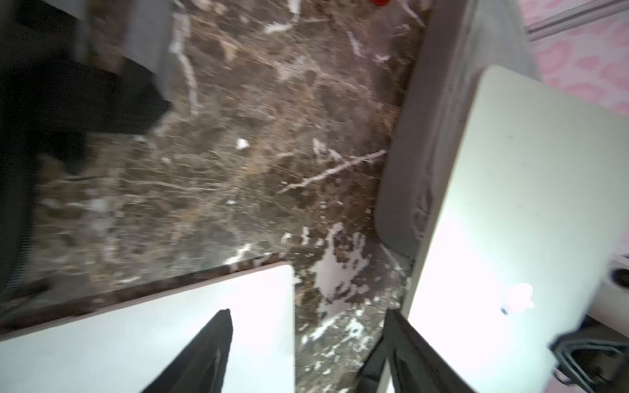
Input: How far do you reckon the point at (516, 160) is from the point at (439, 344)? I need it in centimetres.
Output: approximately 14.9 cm
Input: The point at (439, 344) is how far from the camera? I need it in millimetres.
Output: approximately 180 mm
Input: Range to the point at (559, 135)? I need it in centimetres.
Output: approximately 17.6 cm
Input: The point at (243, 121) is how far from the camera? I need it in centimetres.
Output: approximately 20.4 cm
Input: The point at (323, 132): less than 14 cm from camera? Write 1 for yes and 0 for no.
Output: 0
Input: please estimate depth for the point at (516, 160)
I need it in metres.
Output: approximately 0.166 m
